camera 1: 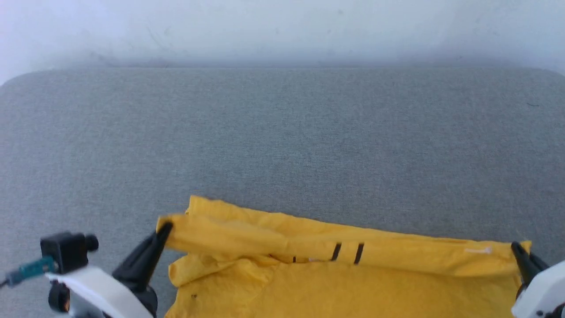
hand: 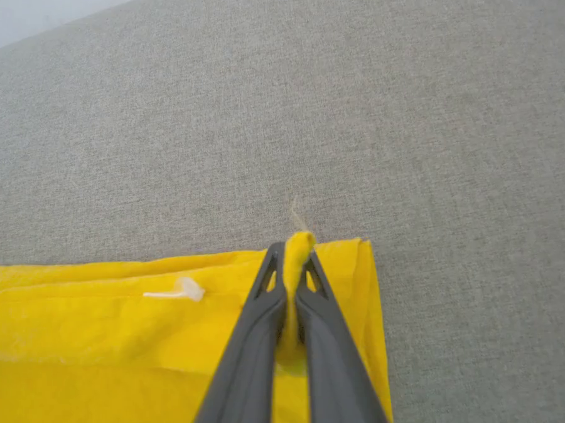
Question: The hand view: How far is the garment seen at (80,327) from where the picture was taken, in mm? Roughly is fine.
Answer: roughly 157 millimetres

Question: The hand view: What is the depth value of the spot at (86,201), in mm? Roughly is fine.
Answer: roughly 207 millimetres

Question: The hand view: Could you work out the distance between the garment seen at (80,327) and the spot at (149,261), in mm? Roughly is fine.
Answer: roughly 45 millimetres

